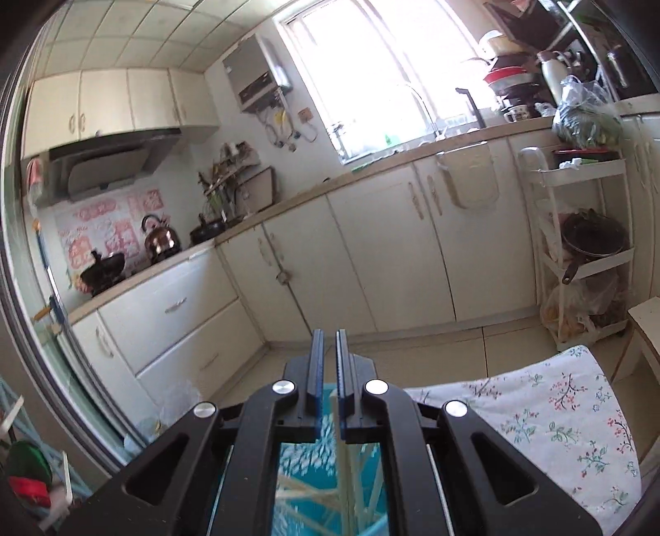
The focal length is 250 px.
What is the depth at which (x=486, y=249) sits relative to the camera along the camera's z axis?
0.843 meters

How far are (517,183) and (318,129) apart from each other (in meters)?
1.231

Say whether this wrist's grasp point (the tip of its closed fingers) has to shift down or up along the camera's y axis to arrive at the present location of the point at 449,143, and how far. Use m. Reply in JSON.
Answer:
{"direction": "up", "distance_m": 0.513}

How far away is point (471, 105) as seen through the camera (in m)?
0.989

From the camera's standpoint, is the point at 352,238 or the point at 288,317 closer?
the point at 352,238

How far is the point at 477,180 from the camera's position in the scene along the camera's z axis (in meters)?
0.672

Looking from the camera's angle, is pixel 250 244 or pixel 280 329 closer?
pixel 250 244

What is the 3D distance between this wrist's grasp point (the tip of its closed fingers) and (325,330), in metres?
1.242

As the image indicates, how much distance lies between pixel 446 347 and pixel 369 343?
1.299 feet

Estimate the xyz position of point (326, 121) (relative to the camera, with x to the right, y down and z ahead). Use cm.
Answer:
(-2.4, -100.2, 142.9)

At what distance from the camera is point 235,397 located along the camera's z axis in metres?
1.161

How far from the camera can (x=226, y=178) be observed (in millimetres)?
1635

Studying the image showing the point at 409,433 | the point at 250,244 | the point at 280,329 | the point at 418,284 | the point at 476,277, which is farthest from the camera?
the point at 280,329

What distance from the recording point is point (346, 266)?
113.3cm

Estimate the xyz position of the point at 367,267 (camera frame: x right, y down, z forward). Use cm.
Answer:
(16.3, -3.6, 109.7)

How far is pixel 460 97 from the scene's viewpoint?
1.041 meters

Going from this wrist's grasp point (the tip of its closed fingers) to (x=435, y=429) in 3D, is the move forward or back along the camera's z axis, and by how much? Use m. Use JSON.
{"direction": "back", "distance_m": 0.062}

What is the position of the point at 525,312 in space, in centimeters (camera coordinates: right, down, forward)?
(86.1, 16.2, 86.4)

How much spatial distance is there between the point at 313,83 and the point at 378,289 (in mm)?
1425

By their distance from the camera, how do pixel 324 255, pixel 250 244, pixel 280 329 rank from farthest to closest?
1. pixel 280 329
2. pixel 250 244
3. pixel 324 255

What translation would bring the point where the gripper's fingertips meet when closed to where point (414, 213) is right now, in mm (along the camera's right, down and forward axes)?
(324, -276, 788)

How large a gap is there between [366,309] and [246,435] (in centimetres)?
115.1

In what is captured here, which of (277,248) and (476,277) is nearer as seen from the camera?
(476,277)

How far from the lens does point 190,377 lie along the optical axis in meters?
1.054

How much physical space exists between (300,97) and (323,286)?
4.121 feet

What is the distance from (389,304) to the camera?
1.127 meters

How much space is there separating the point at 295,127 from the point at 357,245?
3.336 feet
